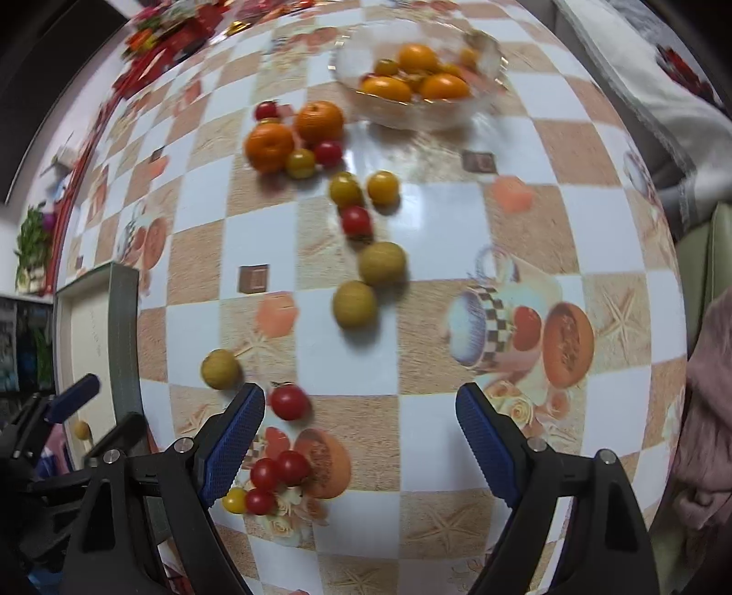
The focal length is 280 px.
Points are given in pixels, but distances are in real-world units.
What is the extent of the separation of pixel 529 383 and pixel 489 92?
7.09 inches

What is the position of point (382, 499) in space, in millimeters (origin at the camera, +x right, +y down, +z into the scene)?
(15, 121, 153)

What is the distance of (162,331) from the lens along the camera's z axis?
200 mm

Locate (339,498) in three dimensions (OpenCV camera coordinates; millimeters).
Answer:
(-13, 124, 159)

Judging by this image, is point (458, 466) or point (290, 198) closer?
point (458, 466)

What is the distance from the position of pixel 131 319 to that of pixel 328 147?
0.760 feet

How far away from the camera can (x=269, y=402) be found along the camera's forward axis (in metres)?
0.175

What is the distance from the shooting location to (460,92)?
0.137 meters

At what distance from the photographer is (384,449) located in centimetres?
15.7

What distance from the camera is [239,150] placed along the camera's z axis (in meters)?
0.202

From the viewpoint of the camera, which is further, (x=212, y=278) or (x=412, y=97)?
(x=212, y=278)

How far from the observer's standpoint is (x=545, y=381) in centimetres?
14.0

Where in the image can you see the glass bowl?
(421, 101)

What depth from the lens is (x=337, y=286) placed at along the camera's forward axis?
0.172 m

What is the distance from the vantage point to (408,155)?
17.2cm

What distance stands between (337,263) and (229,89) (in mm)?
268

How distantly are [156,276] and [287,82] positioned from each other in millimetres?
227

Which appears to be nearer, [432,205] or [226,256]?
[432,205]
